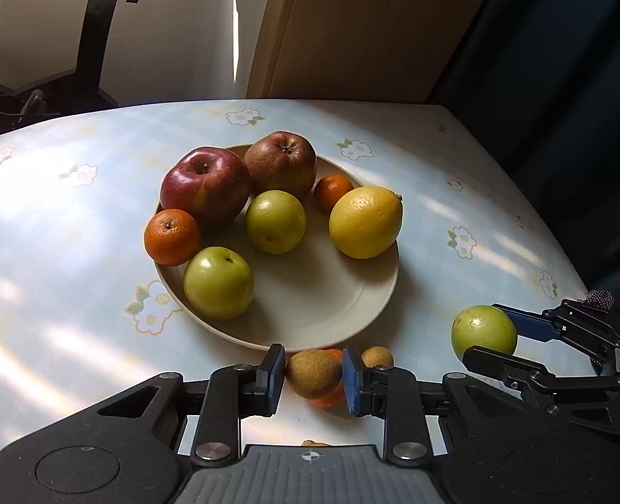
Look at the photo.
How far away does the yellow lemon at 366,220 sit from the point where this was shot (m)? 0.246 m
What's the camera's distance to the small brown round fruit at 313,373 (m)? 0.128 m
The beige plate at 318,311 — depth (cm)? 25.0 cm
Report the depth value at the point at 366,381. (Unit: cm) 10.6 cm
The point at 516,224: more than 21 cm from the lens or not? yep
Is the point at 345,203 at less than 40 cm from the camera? yep
